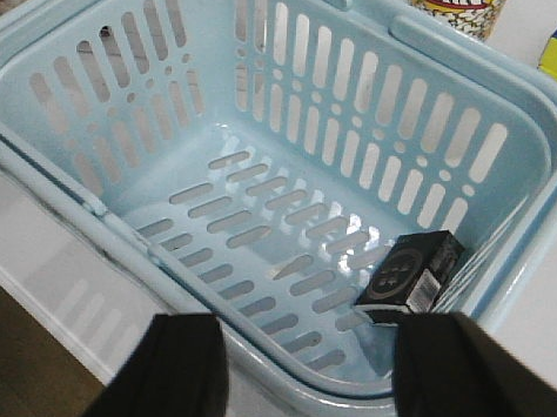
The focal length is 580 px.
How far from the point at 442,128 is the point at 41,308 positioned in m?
0.323

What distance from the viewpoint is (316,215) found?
48.2cm

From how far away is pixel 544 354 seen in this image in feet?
1.398

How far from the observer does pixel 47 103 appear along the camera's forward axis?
39.0 centimetres

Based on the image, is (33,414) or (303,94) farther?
(33,414)

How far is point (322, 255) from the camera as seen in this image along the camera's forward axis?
461 millimetres

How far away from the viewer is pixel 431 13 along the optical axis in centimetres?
53.9

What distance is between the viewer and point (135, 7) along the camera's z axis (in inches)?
15.45

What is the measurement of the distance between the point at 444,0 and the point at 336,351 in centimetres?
32.6

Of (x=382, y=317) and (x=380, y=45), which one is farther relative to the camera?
(x=382, y=317)

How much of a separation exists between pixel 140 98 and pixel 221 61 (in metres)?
0.075

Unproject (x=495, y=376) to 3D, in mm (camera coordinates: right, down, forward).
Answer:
(32, 25, 87)

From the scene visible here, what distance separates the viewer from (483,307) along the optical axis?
0.249 meters

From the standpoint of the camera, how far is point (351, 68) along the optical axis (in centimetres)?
38.9

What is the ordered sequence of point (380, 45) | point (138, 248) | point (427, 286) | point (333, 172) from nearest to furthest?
1. point (138, 248)
2. point (380, 45)
3. point (427, 286)
4. point (333, 172)

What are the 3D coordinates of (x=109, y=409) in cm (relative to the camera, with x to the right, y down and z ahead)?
(-2.4, 2.9, 8.6)

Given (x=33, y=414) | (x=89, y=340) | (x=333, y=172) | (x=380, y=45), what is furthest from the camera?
(x=33, y=414)

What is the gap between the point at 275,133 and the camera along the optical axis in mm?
504

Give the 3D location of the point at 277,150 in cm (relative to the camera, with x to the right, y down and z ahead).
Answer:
(0.0, -5.1, 51.2)

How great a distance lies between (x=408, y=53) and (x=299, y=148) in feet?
0.530

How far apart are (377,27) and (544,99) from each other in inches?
4.33

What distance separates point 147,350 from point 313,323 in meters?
0.338
